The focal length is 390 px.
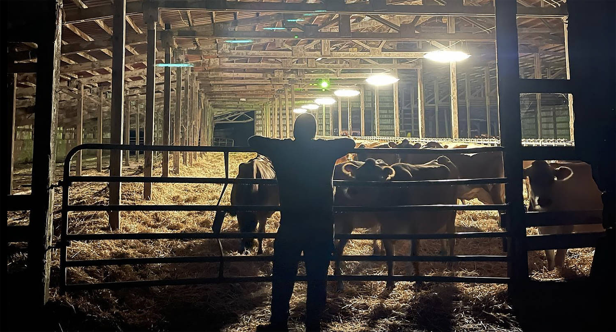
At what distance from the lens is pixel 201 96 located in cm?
2258

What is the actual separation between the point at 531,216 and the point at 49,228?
4.50 metres

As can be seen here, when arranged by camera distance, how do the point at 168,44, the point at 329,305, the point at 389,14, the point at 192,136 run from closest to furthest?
the point at 329,305 → the point at 389,14 → the point at 168,44 → the point at 192,136

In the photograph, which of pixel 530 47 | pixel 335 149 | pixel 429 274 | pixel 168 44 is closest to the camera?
pixel 335 149

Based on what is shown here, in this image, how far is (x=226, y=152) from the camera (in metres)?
3.85

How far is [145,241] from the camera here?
555 cm

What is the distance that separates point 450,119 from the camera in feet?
103

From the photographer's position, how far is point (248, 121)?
44.0m

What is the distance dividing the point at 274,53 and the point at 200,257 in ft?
33.6

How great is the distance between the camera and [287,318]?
114 inches

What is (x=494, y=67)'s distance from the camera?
22734 millimetres

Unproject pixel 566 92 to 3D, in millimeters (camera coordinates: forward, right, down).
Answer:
(3693, 2473, -700)

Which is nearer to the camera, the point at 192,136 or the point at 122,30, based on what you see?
the point at 122,30

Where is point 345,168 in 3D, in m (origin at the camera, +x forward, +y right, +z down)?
(4.92, 0.47, 0.04)

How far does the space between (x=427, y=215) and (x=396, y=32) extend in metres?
7.03

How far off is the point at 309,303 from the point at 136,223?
470 centimetres

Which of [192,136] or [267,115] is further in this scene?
[267,115]

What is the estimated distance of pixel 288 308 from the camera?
2930 millimetres

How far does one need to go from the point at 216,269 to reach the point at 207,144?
75.1 ft

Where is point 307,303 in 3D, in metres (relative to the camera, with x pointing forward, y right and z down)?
(2.89, 0.00, 1.03)

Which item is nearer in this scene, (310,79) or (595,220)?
(595,220)

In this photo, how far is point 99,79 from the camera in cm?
1479

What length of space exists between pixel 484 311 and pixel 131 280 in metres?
3.59
